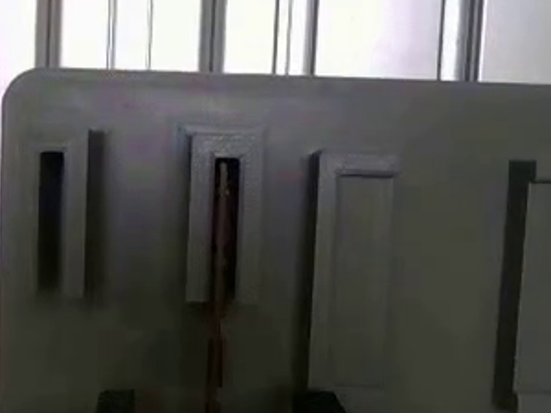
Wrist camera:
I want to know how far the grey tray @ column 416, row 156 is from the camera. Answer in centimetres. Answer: I'd say 17.3 centimetres.
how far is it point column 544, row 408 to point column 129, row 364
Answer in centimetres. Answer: ~9.5 centimetres
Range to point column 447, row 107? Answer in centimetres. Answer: 17.4 centimetres, roughly.
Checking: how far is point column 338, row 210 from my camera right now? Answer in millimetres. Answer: That's 165 millimetres.
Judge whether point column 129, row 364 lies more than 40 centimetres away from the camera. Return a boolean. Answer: false
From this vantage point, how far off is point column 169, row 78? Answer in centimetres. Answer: Close to 16.5 centimetres.
